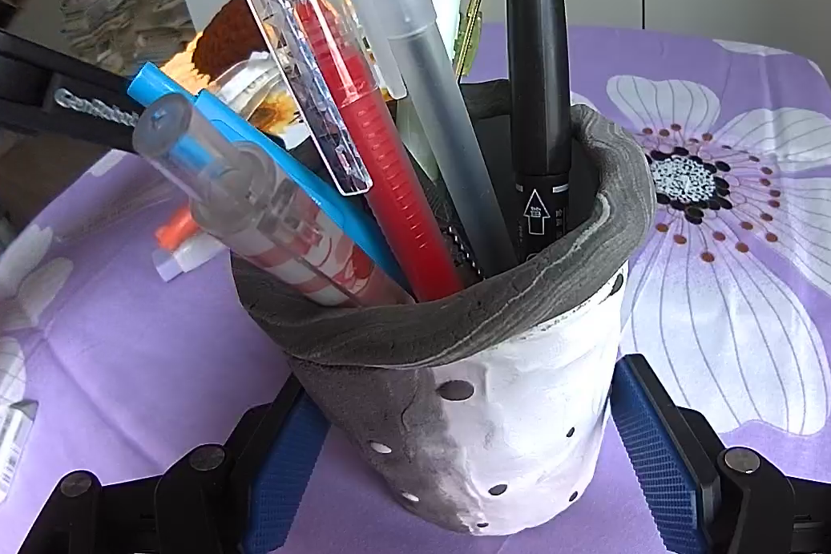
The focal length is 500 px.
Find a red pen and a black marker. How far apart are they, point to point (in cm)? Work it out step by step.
Red pen: pixel (365, 131), depth ≈ 7.0 cm
Black marker: pixel (537, 83), depth ≈ 8.3 cm
Difference across the image ≈ 2.9 cm
Depth difference = 8.3 − 7.0 = 1.3 cm
Straight-line distance = √(difference across the image² + depth difference²) = √(2.9² + 1.3²) = 3.2 cm
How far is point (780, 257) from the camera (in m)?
0.178
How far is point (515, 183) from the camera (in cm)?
9.7
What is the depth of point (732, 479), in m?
0.067
